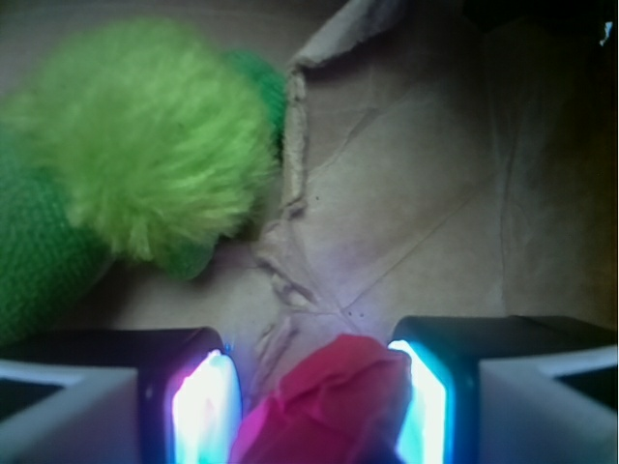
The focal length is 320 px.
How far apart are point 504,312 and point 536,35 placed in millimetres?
70

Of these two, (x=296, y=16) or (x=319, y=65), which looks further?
(x=296, y=16)

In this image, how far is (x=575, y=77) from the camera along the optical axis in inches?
2.71

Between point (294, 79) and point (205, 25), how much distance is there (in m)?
0.040

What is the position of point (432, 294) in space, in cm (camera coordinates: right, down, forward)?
(3.1, 1.3, 7.1)

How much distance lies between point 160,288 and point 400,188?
2.28 inches

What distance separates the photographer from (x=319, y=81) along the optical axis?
0.066 meters

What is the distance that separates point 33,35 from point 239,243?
82mm

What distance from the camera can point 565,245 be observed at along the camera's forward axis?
0.072 metres

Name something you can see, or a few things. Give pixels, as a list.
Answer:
- red paper (334, 411)

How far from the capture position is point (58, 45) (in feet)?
0.253

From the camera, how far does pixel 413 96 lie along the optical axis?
7.7cm

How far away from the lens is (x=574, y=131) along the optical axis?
71 millimetres

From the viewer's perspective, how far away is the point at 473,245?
0.244 ft

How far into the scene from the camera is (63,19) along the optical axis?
79 millimetres

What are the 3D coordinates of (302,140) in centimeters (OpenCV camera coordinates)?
(0.2, -2.0, 6.7)
